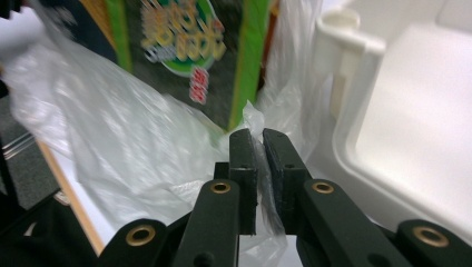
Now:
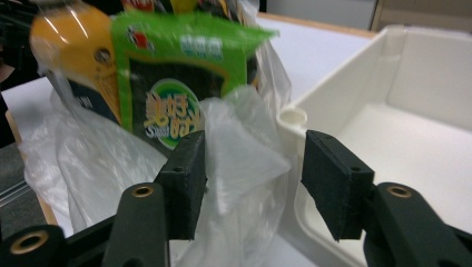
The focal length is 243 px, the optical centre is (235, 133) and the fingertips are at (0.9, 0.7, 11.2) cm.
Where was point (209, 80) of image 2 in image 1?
out of view
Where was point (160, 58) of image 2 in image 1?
out of view
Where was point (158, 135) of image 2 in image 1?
[162, 58]
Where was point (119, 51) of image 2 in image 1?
out of view
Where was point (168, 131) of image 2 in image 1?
[174, 52]
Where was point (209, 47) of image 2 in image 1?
out of view
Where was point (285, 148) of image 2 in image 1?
[320, 62]
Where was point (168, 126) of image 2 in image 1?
[173, 44]
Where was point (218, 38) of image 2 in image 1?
out of view
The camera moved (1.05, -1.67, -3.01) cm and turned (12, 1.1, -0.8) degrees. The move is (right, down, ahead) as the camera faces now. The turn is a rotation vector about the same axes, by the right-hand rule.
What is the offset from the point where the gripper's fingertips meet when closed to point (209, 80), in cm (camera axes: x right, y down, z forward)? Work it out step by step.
In image 1: out of view, so can't triangulate
Depth by eye ~ 14.5 cm
Right of the camera = (x - centre x) * depth / focal length = (209 - 235) * 14.5 / 243 = -1.6 cm
Down from the camera = (y - centre y) * depth / focal length = (80 - 133) * 14.5 / 243 = -3.2 cm
Offset = (right, down, depth) - fingertips = (-1.6, -3.2, 14.5) - (0.9, 0.7, 11.2) = (-2.5, -3.9, 3.3) cm
Between the fingers? no
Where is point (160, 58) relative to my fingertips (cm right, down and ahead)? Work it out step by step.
In image 1: out of view, so can't triangulate
Depth by eye ~ 15.5 cm
Right of the camera = (x - centre x) * depth / focal length = (160 - 235) * 15.5 / 243 = -4.8 cm
Down from the camera = (y - centre y) * depth / focal length = (58 - 133) * 15.5 / 243 = -4.8 cm
Offset = (right, down, depth) - fingertips = (-4.8, -4.8, 15.5) - (0.9, 0.7, 11.2) = (-5.7, -5.5, 4.3) cm
Between the fingers? no
